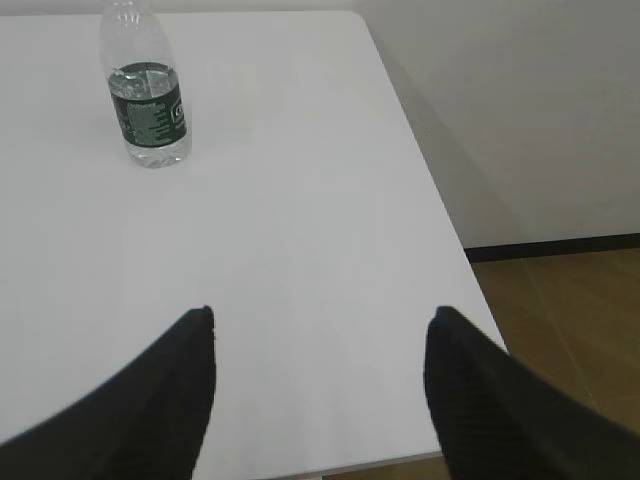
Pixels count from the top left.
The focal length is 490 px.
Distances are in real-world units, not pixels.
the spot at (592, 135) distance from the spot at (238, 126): 81 cm.
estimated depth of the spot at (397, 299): 41 cm.
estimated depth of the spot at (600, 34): 82 cm.
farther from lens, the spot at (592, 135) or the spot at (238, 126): The spot at (592, 135).
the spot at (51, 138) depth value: 50 cm.
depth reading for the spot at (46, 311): 38 cm.
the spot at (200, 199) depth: 46 cm.
